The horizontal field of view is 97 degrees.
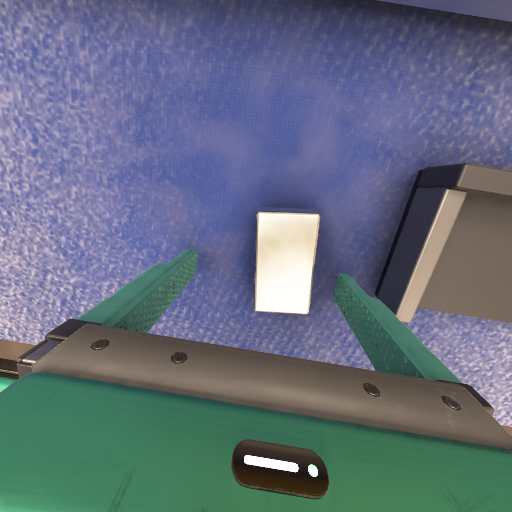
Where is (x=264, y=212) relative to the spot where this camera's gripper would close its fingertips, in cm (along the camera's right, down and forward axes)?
(-0.3, -5.0, -3.3)

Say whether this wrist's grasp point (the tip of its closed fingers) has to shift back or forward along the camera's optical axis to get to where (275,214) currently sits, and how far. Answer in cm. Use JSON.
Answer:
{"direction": "back", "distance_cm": 3.3}

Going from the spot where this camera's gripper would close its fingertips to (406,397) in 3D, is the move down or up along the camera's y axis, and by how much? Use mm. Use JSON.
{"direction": "down", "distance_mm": 26}

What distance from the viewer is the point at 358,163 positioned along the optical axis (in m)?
0.191

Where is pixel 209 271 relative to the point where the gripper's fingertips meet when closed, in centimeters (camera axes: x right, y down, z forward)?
(-5.7, 0.0, 2.2)

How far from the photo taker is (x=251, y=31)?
0.552 feet

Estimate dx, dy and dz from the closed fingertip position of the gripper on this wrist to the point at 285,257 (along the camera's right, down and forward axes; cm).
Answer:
(1.5, -1.5, -2.3)

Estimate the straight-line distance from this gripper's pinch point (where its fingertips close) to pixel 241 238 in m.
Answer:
0.042

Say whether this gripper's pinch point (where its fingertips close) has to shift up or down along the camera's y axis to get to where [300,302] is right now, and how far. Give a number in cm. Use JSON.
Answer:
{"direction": "down", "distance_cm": 2.5}

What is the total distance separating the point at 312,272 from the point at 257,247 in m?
0.050

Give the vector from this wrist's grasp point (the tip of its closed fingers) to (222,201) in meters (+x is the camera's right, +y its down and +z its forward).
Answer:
(-0.040, -0.066, 0.000)

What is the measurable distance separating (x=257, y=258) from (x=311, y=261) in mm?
44

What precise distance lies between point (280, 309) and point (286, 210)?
3.39 inches

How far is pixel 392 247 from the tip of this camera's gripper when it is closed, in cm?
11.9

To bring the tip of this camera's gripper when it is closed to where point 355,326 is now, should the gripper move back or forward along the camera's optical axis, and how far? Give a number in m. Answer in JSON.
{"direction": "back", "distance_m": 0.051}

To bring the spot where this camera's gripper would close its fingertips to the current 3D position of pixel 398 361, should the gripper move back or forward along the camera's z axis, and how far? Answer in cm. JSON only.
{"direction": "back", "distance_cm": 9.9}

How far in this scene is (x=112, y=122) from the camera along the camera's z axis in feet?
0.633

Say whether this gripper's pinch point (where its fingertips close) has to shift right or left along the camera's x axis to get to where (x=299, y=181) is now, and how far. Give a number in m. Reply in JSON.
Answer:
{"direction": "right", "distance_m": 0.029}

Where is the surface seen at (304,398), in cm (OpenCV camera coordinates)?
(1.3, 3.9, 6.1)

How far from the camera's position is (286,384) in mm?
64
